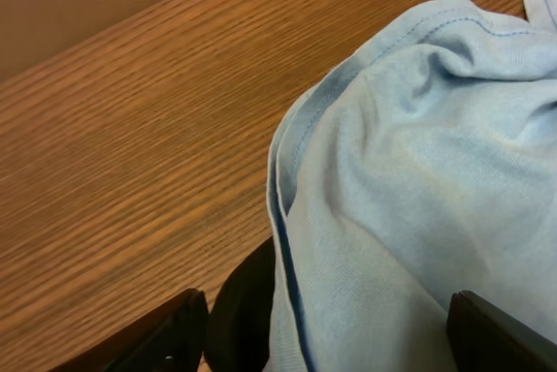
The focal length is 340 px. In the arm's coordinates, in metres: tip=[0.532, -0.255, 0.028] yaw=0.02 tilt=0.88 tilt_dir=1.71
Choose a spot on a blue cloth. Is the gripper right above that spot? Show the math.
Blue cloth: pixel (464, 164)
Spot straight below the gripper: (330, 310)
Offset right in the picture: about 0.049 m
Offset up in the picture: about 0.052 m
Picture right, in the arm's axes = (cos(yaw), sin(yaw)) = (cos(0.02), sin(0.02)) = (1.000, 0.020)
Picture up, in the arm's axes = (-sin(yaw), cos(yaw)) = (-0.020, 1.000)
Move = offset right * picture right + offset up * picture up = 0.049 * (1.000, 0.020) + 0.052 * (-0.020, 1.000) = (0.048, 0.053) m
Target = tip + move = (0.532, -0.255) + (0.048, 0.053) = (0.580, -0.202) m
Length of the move = sqrt(0.048^2 + 0.053^2) = 0.072 m
Lined up (within 0.02 m)? 0.072 >= 0.02, so no
